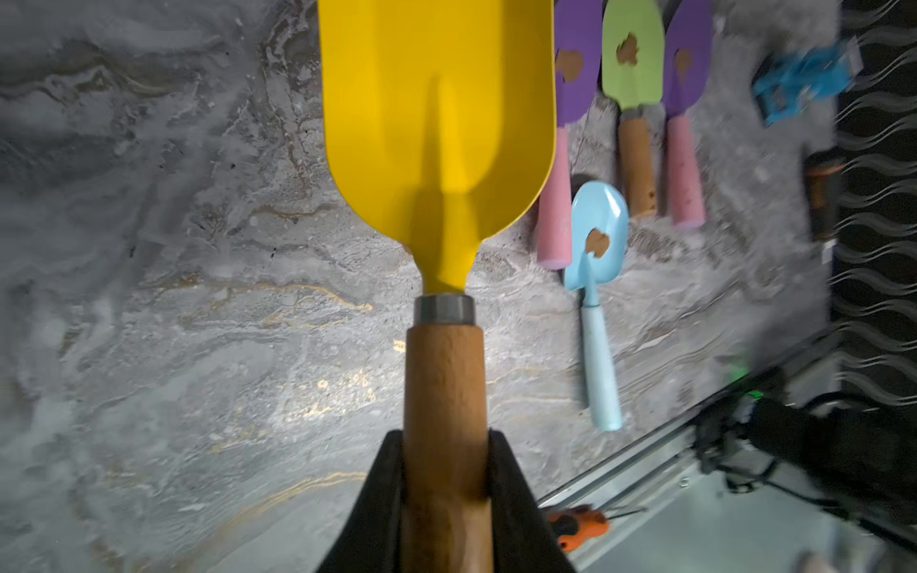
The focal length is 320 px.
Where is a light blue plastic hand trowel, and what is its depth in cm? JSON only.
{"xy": [600, 207], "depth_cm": 28.3}
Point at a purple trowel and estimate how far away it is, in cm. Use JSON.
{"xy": [689, 34], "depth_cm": 31.5}
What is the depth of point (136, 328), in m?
0.165
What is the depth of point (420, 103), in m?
0.100
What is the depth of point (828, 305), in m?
0.520
